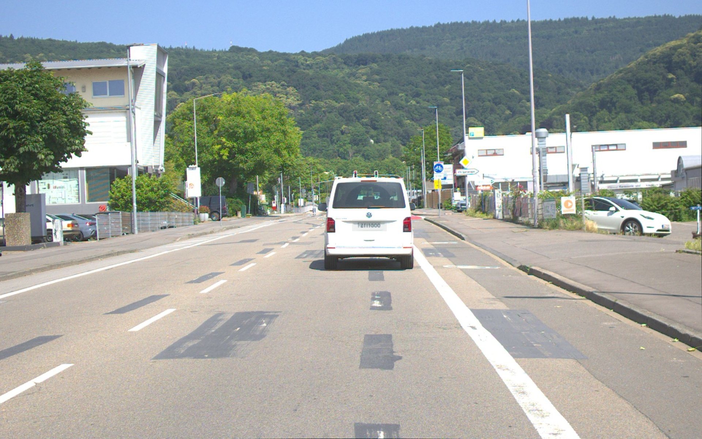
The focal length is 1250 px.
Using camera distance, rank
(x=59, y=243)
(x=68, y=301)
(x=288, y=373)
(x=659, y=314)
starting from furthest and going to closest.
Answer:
(x=59, y=243) > (x=68, y=301) > (x=659, y=314) > (x=288, y=373)

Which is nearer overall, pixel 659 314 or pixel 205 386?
pixel 205 386

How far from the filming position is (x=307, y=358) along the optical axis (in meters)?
12.0

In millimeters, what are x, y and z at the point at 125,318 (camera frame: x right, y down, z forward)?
(-2995, 1372, 16782)

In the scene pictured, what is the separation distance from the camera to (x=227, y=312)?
17.2 meters

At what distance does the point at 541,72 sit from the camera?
152 feet

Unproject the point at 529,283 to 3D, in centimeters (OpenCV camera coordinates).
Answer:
(327, 123, 2257)

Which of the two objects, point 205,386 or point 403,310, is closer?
point 205,386

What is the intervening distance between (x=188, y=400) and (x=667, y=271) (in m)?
13.3

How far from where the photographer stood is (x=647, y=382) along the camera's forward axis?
1039 centimetres

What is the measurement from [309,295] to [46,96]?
91.4 feet

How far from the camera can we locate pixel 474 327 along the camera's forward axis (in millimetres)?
14864

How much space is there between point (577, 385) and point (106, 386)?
3852 mm

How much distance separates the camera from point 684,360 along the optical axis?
38.4ft

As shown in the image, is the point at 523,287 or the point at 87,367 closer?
the point at 87,367

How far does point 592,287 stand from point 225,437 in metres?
12.2

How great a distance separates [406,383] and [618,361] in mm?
2666

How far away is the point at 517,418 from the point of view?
8.63 metres

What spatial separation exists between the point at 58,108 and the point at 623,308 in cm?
3195

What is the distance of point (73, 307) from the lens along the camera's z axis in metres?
19.5

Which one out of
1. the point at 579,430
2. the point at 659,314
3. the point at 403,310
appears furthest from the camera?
the point at 403,310

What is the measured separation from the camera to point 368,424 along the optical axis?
841cm

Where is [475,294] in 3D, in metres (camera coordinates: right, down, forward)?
(2.00, 1.24, 19.73)
